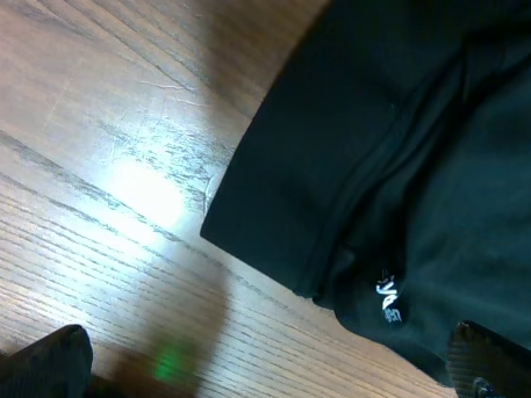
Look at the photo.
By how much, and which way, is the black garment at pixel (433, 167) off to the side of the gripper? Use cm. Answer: Right by 8.2 centimetres
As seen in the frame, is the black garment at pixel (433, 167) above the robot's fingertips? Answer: Yes
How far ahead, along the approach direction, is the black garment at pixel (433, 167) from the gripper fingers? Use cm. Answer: About 10.6 centimetres
